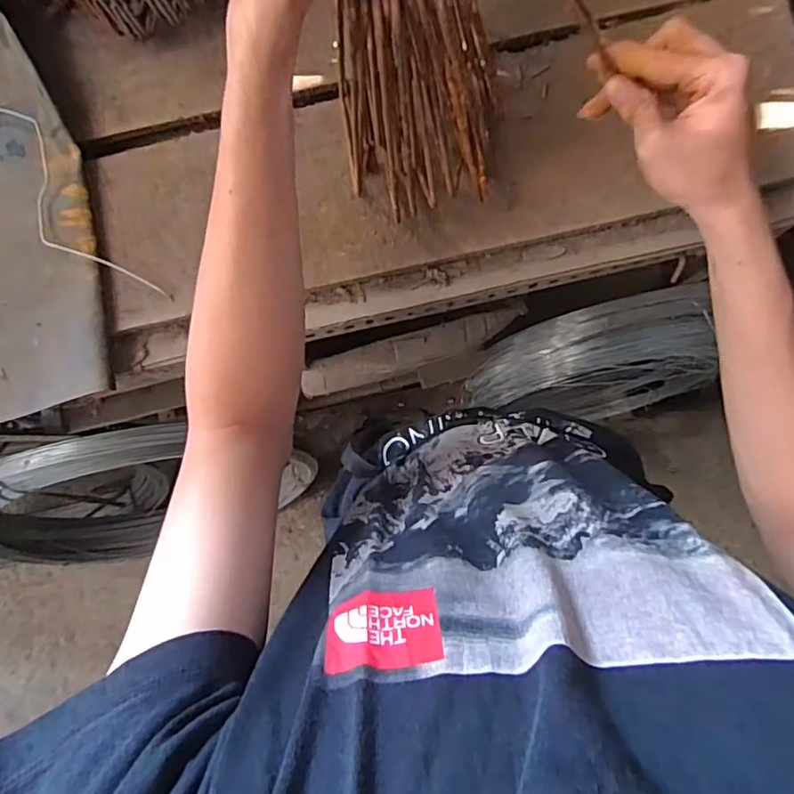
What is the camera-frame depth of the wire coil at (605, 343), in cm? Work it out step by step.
Opposite edges: (462, 395), (714, 334)
Physical size across the line of sight ≈ 38.0 cm
Size in pixels = √((714 - 462)² + (395 - 334)²) = 259 px
Focal length ≈ 580 px
Depth = focal length · physical size / size in pixels = 580 · 38.0 / 259 = 85.1 cm
